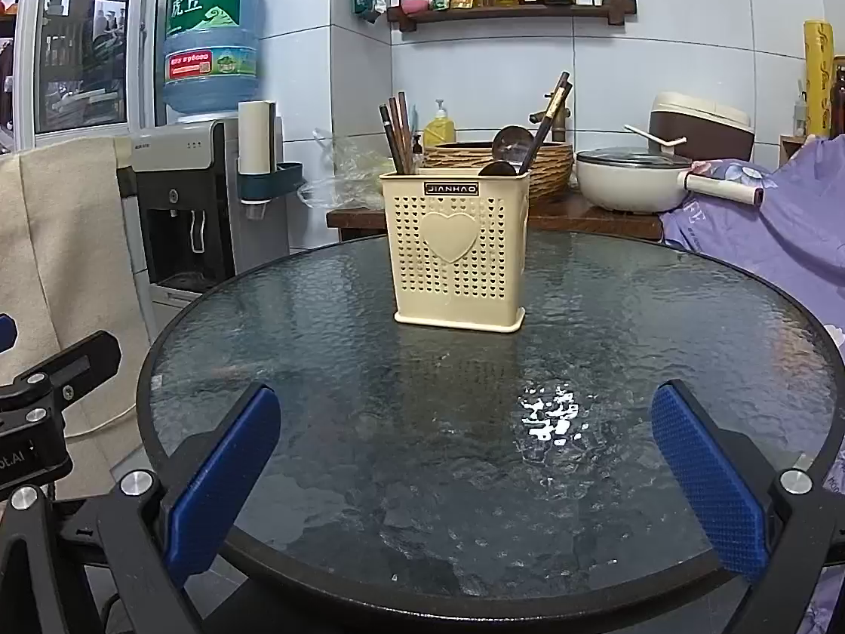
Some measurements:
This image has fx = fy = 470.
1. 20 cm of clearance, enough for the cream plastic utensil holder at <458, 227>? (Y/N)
Y
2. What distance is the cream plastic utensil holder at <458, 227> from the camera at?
44.0 cm
